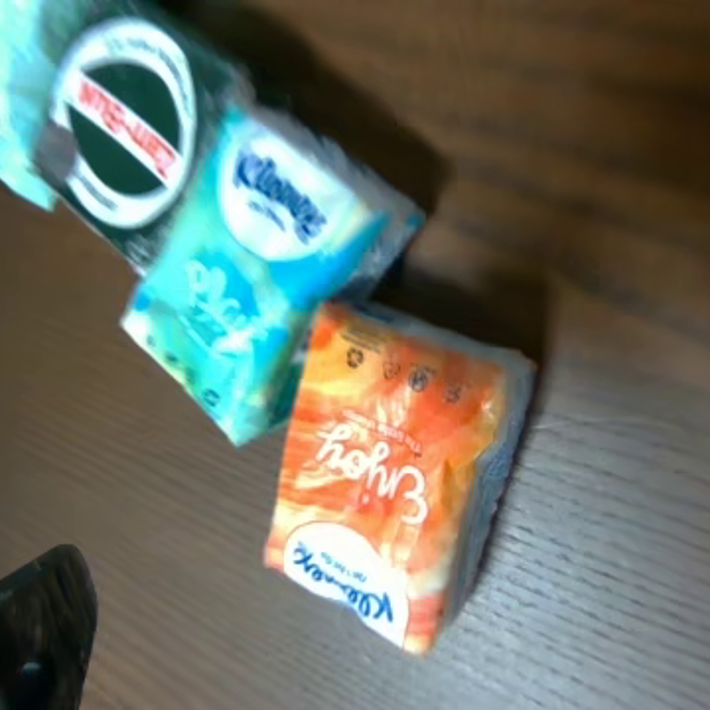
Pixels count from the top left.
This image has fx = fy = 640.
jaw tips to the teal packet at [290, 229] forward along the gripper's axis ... 7.8 centimeters
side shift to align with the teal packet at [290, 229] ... left by 2.3 centimeters
